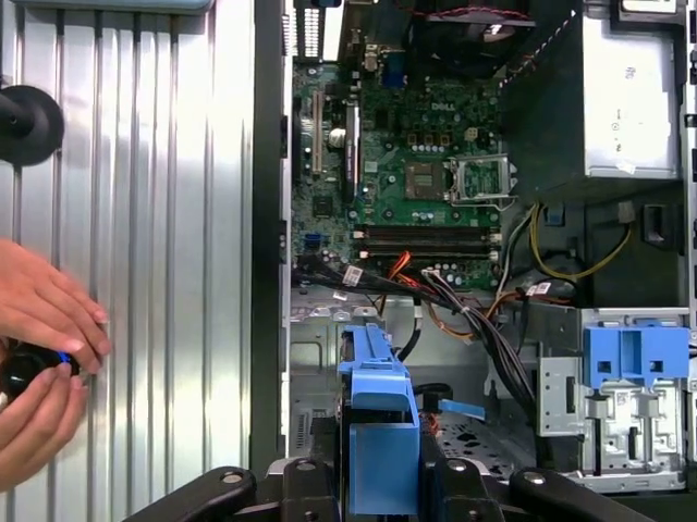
dist the motherboard near column 436, row 163 to the spot at pixel column 243, row 344 (cm): 28.8
the motherboard near column 436, row 163 z distance from camera (cm): 47.3
far object the spot at pixel column 572, row 327 vs the spot at pixel column 243, row 344: spot at pixel column 243, row 344
measured distance the spot at pixel column 533, row 272 to the spot at pixel column 572, row 327 (cm): 14.9
the spot at pixel column 260, row 204 ↔ the spot at pixel column 561, row 386 distance (cm): 26.4
the spot at pixel column 651, row 387 z-depth (cm): 33.3
